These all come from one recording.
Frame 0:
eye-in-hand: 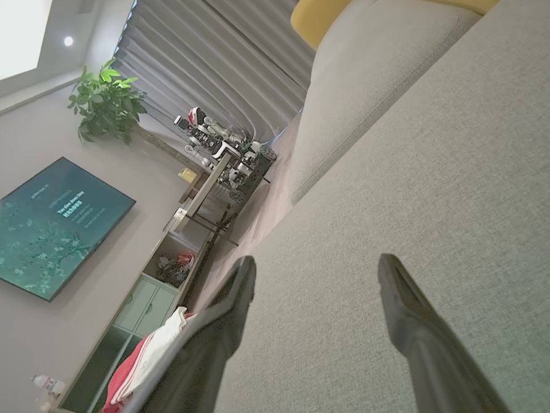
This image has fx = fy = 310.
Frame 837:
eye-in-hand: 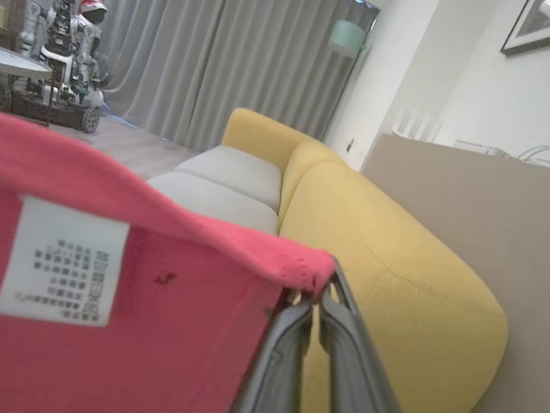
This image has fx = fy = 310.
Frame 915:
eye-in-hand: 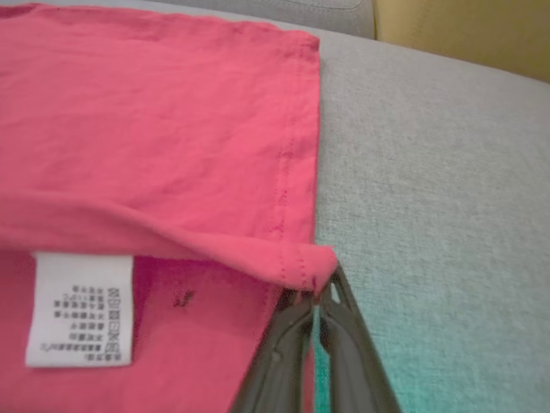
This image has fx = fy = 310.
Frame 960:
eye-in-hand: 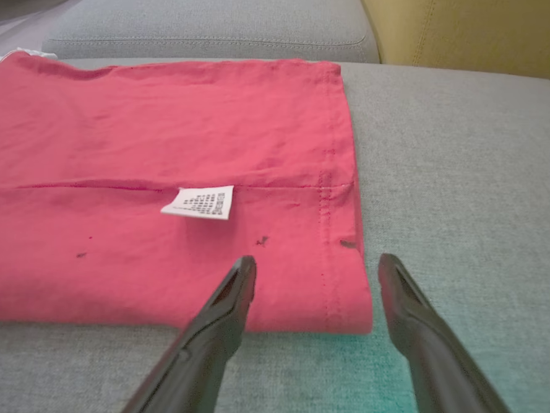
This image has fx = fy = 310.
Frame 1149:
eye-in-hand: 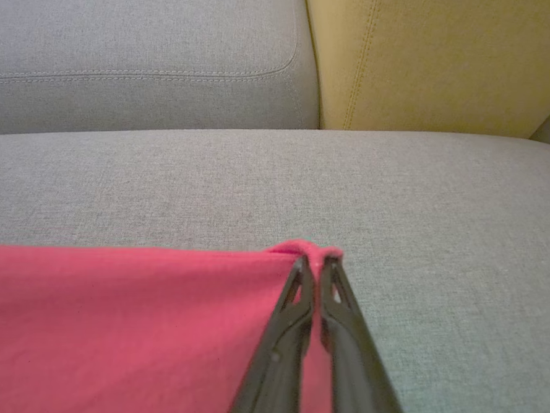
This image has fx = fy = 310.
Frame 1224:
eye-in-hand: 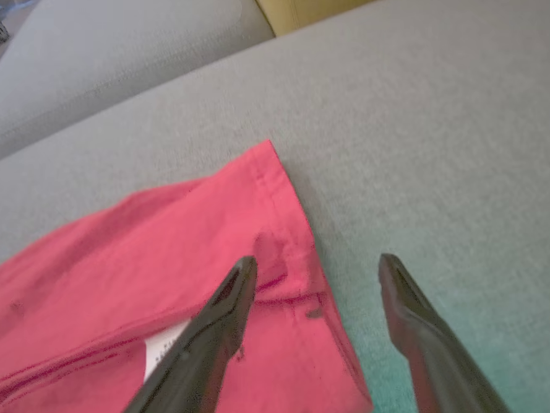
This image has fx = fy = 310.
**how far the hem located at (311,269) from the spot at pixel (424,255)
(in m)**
0.06 meters.

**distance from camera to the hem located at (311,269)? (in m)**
0.14 meters.

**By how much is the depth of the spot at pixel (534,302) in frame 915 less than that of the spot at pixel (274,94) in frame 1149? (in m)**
0.27 meters.

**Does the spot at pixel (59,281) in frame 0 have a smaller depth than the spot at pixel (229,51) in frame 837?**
Yes.

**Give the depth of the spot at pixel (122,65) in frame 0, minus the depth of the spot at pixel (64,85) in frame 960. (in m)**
3.81 meters.

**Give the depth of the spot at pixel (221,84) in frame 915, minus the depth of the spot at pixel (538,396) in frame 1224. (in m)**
0.09 meters.

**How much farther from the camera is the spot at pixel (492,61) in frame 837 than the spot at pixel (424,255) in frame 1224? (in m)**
1.14 meters.

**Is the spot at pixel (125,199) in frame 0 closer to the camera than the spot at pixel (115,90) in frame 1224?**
No.

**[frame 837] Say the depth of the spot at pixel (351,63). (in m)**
3.36 meters.

